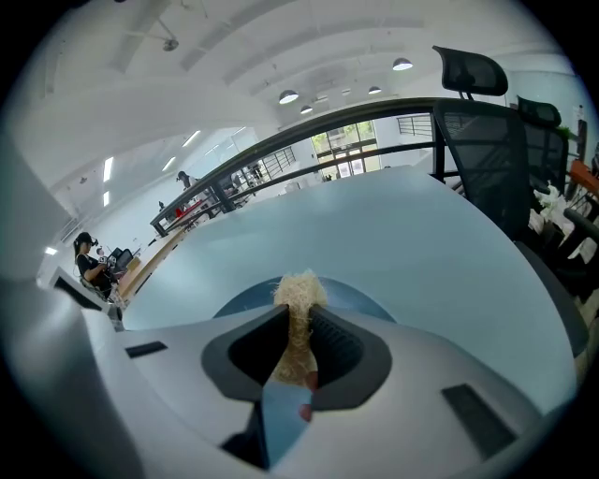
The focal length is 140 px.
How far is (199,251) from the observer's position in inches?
18.31

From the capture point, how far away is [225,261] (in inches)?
13.42

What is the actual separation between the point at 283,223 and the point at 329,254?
198 millimetres

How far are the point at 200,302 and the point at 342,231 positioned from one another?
13.17 inches

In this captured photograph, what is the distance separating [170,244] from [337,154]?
660.2cm

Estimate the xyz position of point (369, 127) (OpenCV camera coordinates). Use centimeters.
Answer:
(291.8, -442.2, 472.0)

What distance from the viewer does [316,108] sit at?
4.679 metres

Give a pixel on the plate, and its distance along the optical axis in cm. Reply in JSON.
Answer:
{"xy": [243, 301], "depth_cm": 18.2}

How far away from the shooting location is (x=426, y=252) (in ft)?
0.541

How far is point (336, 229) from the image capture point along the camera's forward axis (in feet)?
0.938

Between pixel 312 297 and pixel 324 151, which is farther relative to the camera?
pixel 324 151

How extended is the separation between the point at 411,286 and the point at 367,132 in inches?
273.82

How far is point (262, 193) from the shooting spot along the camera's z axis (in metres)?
4.203

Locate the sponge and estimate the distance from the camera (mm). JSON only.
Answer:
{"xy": [299, 303], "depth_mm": 103}

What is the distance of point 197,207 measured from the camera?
2.214 meters

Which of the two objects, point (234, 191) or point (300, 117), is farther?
point (300, 117)

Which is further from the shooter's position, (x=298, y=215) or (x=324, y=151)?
(x=324, y=151)

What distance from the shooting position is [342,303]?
151 mm

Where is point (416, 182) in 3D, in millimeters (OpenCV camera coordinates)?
(331, -142, 320)
